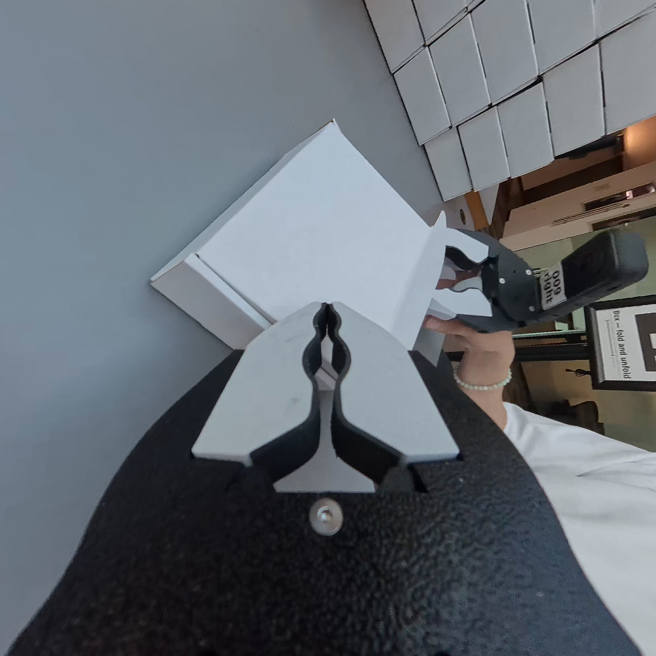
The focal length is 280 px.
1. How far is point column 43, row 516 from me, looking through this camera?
109 mm
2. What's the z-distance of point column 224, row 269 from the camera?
121 mm
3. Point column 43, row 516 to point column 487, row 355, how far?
377 mm
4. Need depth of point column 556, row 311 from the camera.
270 mm
